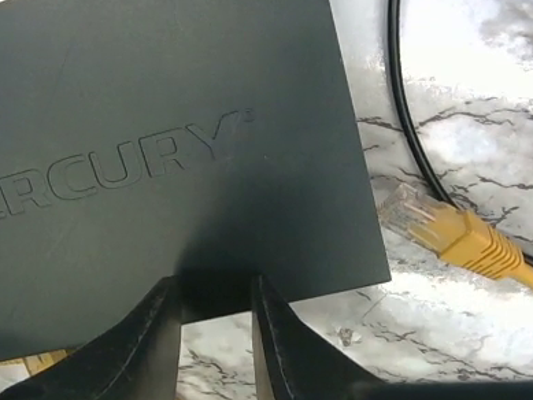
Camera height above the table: 0.17 meters
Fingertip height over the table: 0.03 meters
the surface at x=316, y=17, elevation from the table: 0.02 meters
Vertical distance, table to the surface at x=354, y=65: 0.00 meters
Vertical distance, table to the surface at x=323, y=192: 0.02 meters
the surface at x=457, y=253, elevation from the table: 0.02 meters
